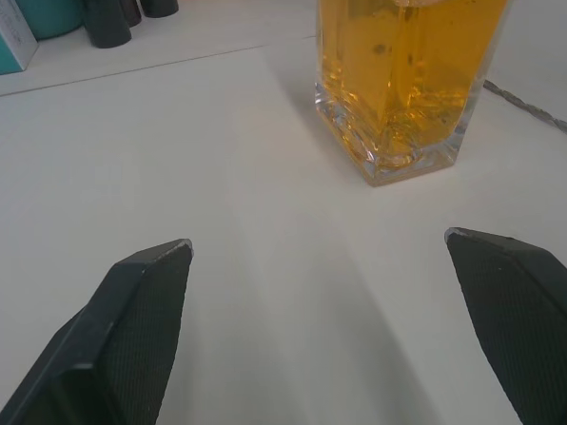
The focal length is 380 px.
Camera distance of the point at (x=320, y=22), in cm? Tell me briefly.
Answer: From where the picture was taken, the point at (x=320, y=22) is about 20.1 cm away.
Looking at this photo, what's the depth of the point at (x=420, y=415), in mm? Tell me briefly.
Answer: From where the picture was taken, the point at (x=420, y=415) is about 118 mm away.
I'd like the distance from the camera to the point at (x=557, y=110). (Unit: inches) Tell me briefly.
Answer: Relative to the camera, the point at (x=557, y=110) sits at a depth of 9.1 in.
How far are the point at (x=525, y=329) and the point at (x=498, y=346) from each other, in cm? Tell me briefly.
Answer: From the point at (x=525, y=329) to the point at (x=498, y=346) it is 1.0 cm.
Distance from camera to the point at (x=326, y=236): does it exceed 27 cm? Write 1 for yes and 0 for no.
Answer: 0
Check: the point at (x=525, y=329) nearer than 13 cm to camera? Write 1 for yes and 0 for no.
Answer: 1
